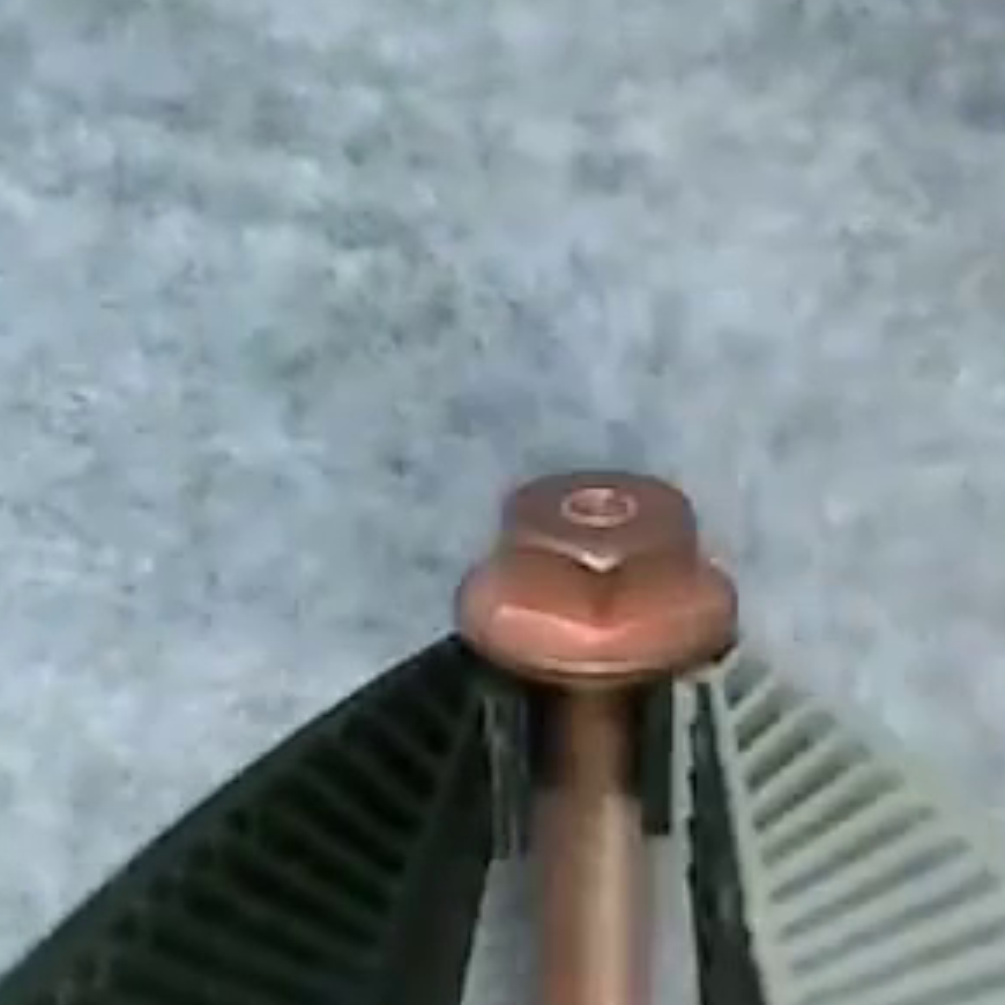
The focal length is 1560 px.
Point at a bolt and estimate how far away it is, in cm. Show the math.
Location: (590, 597)
Edges: (597, 473), (597, 684)
Span in the image = 684 - 473 = 211 px
Real span ≈ 1.6 cm
Depth = focal length · real span / span in the image = 1560 · 1.6 / 211 = 11.8 cm
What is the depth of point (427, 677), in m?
0.115
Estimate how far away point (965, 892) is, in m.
0.092
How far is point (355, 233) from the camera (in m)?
0.117
